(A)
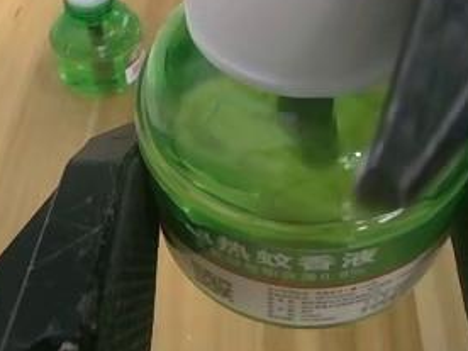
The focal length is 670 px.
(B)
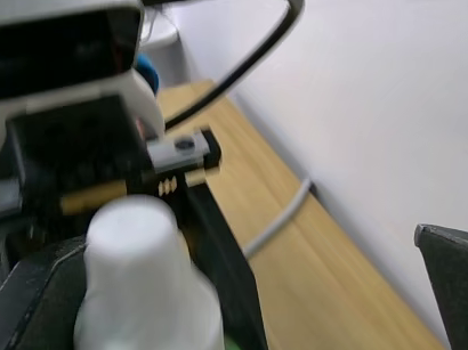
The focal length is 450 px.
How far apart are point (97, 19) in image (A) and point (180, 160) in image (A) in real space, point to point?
27.5 centimeters.
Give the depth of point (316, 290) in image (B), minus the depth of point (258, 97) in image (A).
24.4 centimeters.
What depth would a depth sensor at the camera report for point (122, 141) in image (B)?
12.7 centimeters.
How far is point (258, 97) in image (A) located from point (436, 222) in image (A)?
2.6 centimeters.
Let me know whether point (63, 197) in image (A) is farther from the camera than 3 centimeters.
Yes.
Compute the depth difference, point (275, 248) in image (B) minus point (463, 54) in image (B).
12.1 centimeters.
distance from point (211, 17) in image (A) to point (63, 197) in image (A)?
2.6 centimeters.
